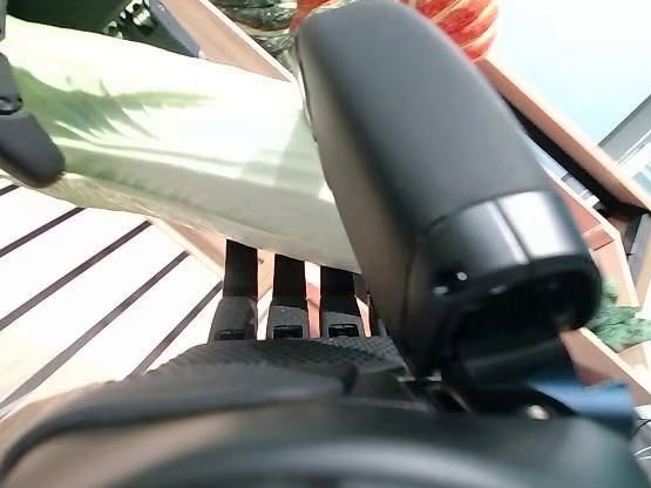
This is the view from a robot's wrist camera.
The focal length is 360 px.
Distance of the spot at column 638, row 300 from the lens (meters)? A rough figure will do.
approximately 0.55 meters
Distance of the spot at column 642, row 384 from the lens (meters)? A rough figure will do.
approximately 0.43 meters
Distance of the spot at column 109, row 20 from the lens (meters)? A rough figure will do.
approximately 0.19 meters
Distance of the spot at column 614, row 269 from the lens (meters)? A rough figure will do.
approximately 0.60 meters
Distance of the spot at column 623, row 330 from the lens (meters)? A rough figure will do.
approximately 0.50 meters
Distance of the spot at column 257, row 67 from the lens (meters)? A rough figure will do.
approximately 0.42 meters
